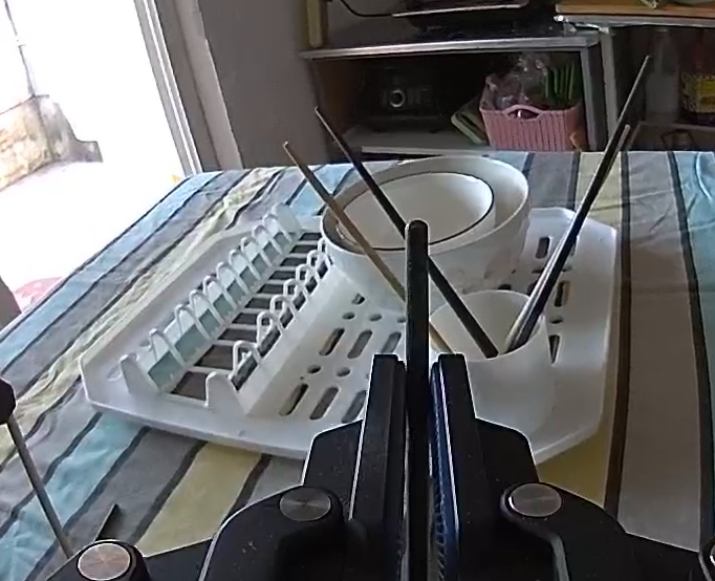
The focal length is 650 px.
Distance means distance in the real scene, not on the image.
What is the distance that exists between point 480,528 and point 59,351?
553 millimetres

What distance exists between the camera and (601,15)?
111.2 cm

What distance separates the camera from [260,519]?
81 mm

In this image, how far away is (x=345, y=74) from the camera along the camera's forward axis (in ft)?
5.373

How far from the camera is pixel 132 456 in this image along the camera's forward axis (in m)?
0.418

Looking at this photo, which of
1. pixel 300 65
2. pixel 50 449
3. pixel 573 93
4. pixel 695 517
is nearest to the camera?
pixel 695 517

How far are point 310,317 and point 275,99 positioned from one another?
112.1cm

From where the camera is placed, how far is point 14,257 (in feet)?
8.836

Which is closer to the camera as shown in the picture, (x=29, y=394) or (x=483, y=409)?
(x=483, y=409)

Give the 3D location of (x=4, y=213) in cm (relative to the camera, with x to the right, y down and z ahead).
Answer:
(-194.0, -36.6, 314.7)

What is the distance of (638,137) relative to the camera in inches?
58.34

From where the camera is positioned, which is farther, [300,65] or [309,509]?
[300,65]

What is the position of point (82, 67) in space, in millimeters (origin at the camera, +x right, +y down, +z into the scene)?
(-1412, -1079, 2913)

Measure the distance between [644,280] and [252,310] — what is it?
31.3 centimetres

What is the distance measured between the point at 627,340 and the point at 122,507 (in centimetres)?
34.8

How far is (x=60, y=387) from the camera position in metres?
0.503

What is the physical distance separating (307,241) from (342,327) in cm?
15.4

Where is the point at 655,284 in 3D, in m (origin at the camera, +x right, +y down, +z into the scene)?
(0.222, 0.000, 0.448)

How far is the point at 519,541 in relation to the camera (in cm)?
7.8

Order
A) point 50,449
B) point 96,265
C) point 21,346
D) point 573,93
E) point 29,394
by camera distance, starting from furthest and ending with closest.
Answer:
point 573,93 > point 96,265 > point 21,346 > point 29,394 > point 50,449

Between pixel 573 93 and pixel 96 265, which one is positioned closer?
pixel 96 265

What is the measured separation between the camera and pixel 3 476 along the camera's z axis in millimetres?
417

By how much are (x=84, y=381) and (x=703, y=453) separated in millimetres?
432
